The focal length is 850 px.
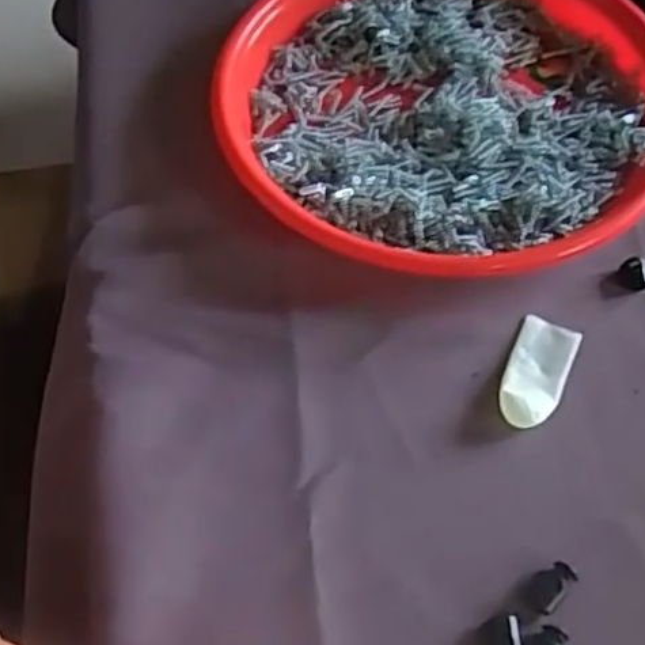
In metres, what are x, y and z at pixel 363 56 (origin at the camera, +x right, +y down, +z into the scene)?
(0.023, -0.150, 0.473)

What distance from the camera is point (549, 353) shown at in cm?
38.1

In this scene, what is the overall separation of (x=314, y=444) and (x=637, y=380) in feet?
0.48

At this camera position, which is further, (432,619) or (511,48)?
(511,48)

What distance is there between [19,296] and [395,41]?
452mm

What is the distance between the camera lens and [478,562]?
0.34 metres

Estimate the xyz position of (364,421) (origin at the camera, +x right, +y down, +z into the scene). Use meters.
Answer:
(0.018, 0.043, 0.366)

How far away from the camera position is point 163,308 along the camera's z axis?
400 millimetres

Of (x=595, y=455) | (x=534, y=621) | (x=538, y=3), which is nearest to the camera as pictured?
(x=534, y=621)

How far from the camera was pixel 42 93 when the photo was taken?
1.19 m

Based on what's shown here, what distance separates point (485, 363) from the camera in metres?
0.38

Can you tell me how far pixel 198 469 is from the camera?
363 millimetres

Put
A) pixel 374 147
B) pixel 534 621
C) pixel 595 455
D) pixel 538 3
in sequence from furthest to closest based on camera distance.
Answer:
pixel 538 3 > pixel 374 147 > pixel 595 455 > pixel 534 621

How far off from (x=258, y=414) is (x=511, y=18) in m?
0.28

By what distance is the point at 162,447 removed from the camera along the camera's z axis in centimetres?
36.9

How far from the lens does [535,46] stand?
473 mm

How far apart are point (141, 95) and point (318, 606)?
0.31 m

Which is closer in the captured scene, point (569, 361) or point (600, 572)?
point (600, 572)

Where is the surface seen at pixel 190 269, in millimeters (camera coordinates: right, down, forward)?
(-63, -26, 407)

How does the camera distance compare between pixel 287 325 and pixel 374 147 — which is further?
pixel 374 147

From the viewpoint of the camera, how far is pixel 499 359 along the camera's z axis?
38.2 centimetres

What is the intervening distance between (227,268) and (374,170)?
0.292ft

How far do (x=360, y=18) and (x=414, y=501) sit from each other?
281mm
